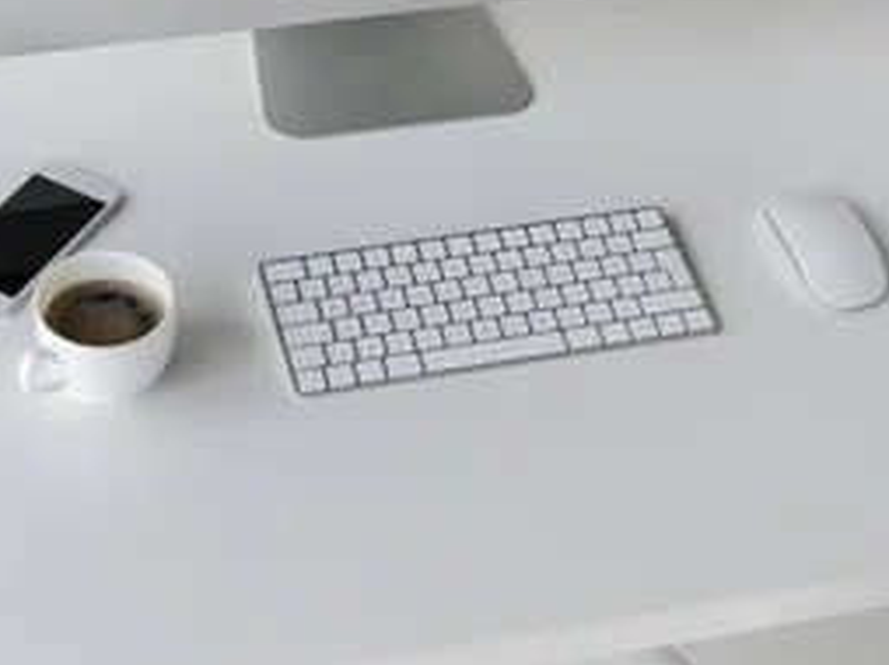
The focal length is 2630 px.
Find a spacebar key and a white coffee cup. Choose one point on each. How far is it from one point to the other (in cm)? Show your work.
Spacebar key: at (495, 351), depth ≈ 164.1 cm
White coffee cup: at (99, 358), depth ≈ 158.9 cm
Gap in the image plane ≈ 24.2 cm
Depth gap = 164.1 - 158.9 = 5.2 cm
Straight-line distance = sqrt(gap in the image plane^2 + depth gap^2) = sqrt(24.2^2 + 5.2^2) = 24.8 cm
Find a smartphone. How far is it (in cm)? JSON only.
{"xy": [22, 239], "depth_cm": 169.6}
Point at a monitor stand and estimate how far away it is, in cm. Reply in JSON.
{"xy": [386, 75], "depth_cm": 181.0}
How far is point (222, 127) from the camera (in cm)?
178.8
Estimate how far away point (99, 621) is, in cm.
151.6
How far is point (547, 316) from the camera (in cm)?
165.9
